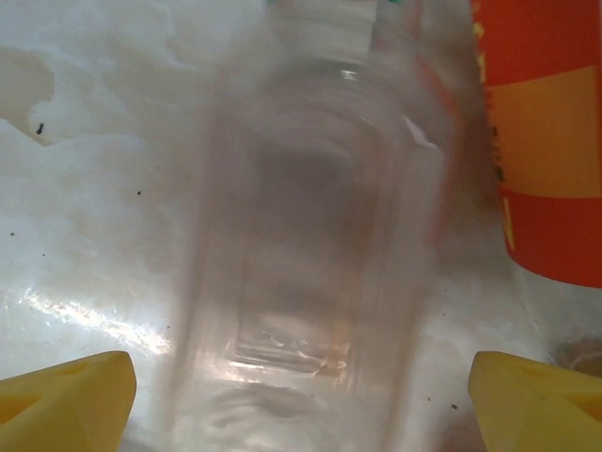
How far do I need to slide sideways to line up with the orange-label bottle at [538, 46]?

4.8 centimetres right

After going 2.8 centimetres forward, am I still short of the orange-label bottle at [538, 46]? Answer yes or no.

No

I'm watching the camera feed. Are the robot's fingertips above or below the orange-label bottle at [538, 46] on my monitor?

Below

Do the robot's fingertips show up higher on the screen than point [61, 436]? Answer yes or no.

Yes

